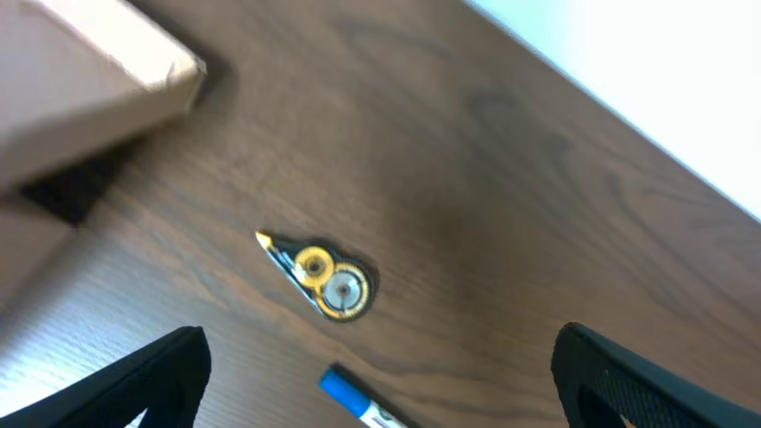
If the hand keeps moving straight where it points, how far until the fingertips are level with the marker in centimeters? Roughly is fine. 12cm.
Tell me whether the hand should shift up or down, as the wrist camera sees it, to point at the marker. Down.
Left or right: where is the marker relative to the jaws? Left.
